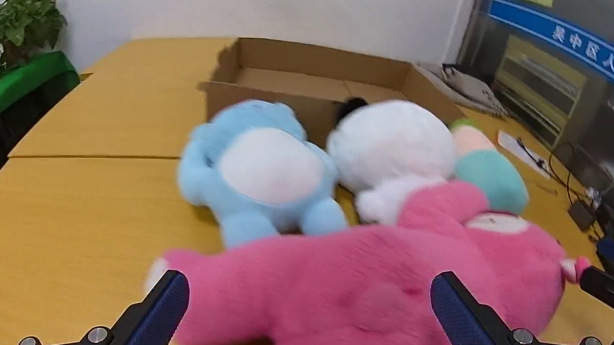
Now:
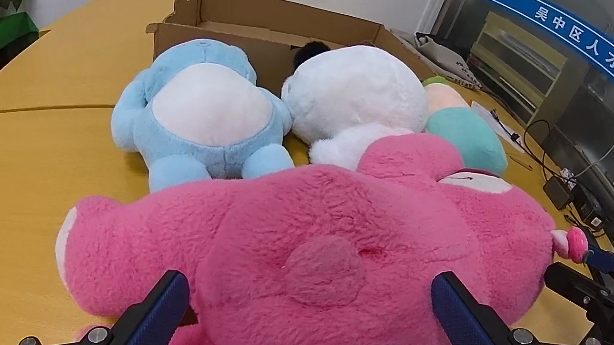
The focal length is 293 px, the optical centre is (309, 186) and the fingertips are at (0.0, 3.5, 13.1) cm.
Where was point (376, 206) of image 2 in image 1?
[415, 257]
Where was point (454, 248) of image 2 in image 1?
[475, 283]
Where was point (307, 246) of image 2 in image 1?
[367, 290]
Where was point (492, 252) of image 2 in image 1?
[507, 284]
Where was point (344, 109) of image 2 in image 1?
[384, 163]
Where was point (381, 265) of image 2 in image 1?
[419, 301]
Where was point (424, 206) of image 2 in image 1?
[453, 251]
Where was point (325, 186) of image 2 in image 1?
[377, 245]
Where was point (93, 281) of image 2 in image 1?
[193, 323]
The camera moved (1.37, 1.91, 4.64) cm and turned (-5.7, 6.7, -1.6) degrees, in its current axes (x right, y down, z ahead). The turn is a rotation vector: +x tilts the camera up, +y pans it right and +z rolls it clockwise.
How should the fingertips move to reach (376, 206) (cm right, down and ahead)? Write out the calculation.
Match in image 1: (415, 257)
Lens distortion: too large to triangulate
Estimated depth ~ 12.2 cm
Right of the camera = (x - centre x) * depth / focal length = (376 - 309) * 12.2 / 293 = 2.8 cm
Down from the camera = (y - centre y) * depth / focal length = (206 - 186) * 12.2 / 293 = 0.8 cm
From the fingertips = (right, down, depth) - fingertips = (2.8, 0.8, 12.2) - (0.0, 3.5, 13.1) = (2.8, -2.7, -0.9) cm
Would closing now pinch that exact spot? no
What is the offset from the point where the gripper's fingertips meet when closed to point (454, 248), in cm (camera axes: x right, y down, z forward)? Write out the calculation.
Match in image 1: (475, 283)
Lens distortion: too large to triangulate
Estimated depth ~ 12.7 cm
Right of the camera ~ 7.0 cm
Down from the camera ~ 3.0 cm
From the fingertips = (right, down, depth) - fingertips = (7.0, 3.0, 12.7) - (0.0, 3.5, 13.1) = (7.0, -0.5, -0.4) cm
Would closing now pinch that exact spot? no
